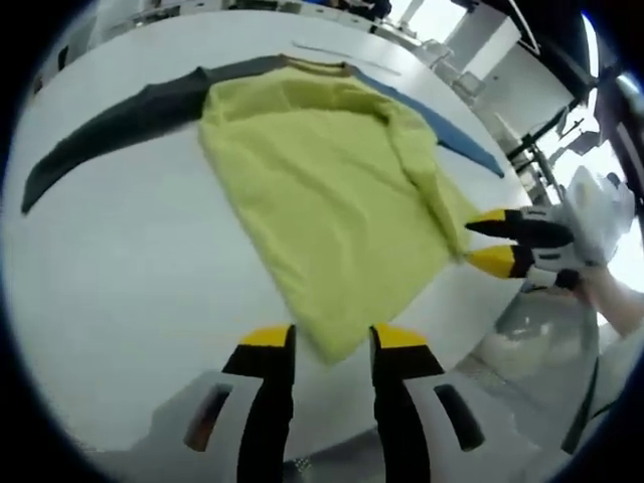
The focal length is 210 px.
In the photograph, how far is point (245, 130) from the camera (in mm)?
165

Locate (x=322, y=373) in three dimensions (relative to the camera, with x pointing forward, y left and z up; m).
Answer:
(0.115, 0.005, -0.087)

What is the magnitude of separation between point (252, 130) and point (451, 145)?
331 mm

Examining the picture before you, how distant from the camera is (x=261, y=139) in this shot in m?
0.168

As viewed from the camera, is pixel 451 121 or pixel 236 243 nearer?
pixel 236 243

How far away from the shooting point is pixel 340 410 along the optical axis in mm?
106

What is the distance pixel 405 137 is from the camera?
252mm

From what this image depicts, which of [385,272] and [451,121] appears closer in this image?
[385,272]

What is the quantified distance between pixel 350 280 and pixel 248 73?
27.5 cm

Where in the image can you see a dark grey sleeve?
(111, 126)

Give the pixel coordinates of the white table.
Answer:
(121,262)

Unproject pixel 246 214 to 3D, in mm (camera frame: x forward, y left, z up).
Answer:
(137, 58, 14)

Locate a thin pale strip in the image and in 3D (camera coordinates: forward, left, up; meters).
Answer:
[343,54], at (0.354, -0.030, 0.409)

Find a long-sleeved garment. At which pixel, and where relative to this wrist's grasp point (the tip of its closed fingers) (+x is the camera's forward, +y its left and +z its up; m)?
(322, 192), offset (0.043, 0.004, 0.085)

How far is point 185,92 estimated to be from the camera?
0.141m

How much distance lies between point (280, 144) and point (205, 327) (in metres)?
0.155

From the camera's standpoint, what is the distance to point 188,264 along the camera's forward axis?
0.369 feet

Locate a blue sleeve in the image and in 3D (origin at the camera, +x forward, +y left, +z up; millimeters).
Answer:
(444, 130), at (337, -222, 205)

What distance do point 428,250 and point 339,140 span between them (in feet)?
0.455

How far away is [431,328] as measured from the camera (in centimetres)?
15.5

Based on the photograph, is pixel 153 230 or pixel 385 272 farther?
pixel 385 272

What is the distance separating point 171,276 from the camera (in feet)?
0.344
